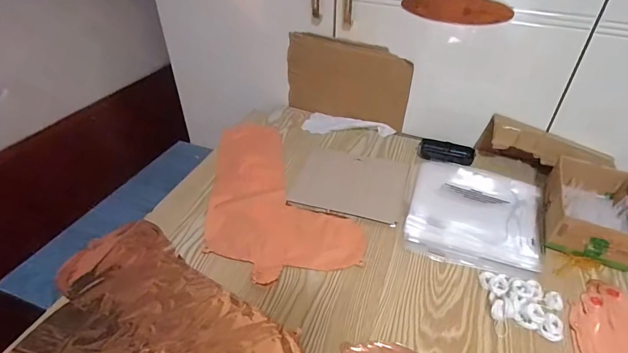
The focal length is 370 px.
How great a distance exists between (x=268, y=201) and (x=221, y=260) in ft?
0.453

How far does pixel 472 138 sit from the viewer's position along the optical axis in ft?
2.680

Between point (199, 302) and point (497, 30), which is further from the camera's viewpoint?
point (497, 30)

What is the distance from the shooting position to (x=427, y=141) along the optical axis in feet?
2.569

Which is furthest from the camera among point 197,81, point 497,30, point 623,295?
point 197,81

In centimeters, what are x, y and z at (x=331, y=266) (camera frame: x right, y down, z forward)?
(2.8, 13.4, 55.3)

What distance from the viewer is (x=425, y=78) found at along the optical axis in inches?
32.18

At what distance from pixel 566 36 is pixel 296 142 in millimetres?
552

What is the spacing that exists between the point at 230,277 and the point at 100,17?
832mm

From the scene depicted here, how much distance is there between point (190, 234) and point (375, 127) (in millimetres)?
458

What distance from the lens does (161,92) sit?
105.5cm

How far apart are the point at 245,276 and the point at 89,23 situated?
2.694 feet

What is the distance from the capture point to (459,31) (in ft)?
2.449

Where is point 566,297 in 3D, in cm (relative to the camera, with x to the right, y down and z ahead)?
(35.8, 17.1, 50.3)

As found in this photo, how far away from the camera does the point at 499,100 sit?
76.5 centimetres

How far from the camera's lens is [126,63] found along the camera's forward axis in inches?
45.24

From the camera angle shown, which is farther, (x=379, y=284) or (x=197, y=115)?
(x=197, y=115)

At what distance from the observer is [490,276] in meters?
0.522

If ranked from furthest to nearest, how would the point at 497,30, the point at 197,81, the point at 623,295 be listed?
the point at 197,81 > the point at 497,30 > the point at 623,295

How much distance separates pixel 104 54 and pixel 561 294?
118.8 cm

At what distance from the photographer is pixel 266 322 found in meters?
0.484

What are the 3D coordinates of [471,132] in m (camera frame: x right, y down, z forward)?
(0.356, -0.099, 0.815)

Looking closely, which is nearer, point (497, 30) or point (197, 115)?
point (497, 30)
